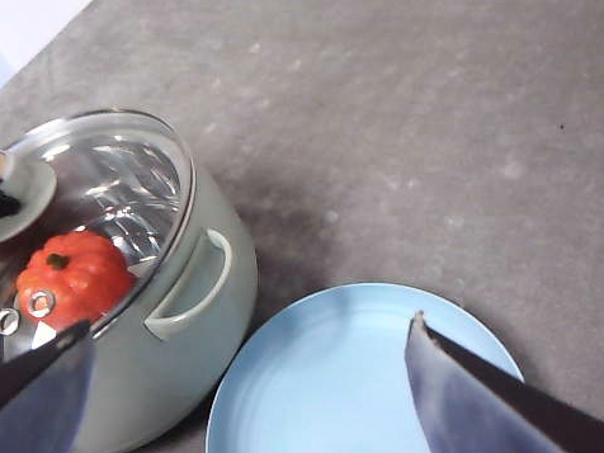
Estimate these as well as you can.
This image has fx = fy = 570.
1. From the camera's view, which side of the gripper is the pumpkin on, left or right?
left
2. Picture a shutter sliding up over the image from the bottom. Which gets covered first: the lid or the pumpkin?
the pumpkin
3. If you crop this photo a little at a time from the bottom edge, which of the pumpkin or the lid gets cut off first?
the pumpkin
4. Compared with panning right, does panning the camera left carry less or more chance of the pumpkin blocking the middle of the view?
more
